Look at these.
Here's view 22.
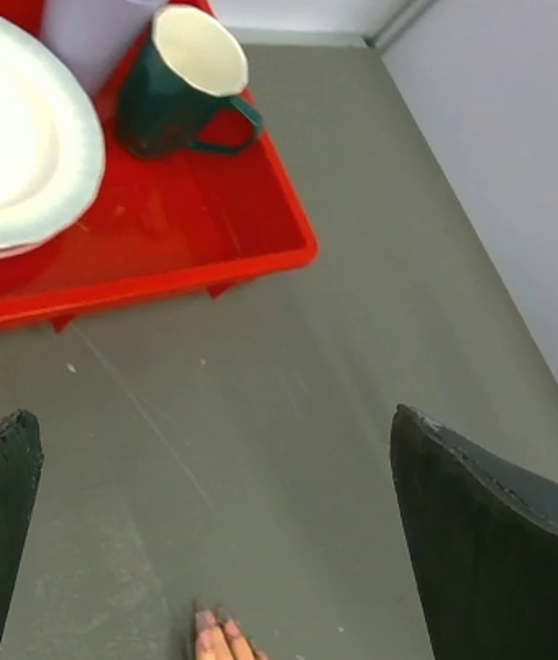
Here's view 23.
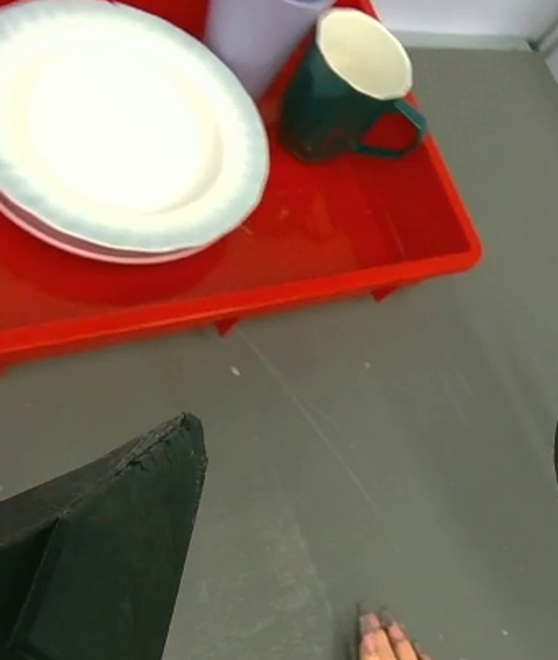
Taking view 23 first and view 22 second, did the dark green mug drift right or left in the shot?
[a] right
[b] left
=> [b]
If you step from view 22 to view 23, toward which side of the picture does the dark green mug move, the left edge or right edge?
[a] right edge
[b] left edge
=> [a]
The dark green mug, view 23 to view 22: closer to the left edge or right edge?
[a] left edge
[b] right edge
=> [a]
